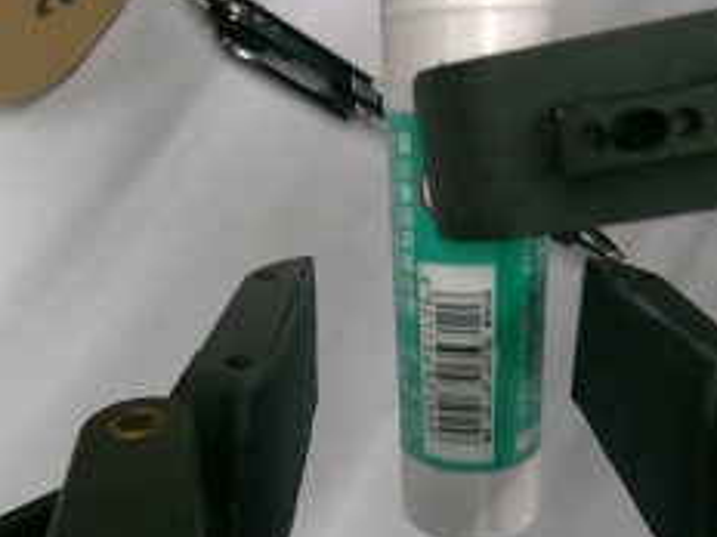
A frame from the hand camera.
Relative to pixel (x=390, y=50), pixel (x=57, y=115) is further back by 10 cm.
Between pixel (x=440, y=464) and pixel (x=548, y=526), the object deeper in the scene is pixel (x=548, y=526).
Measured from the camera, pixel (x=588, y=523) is 19 cm away.
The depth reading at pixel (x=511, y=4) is 9 cm.
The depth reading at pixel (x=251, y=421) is 7 cm.
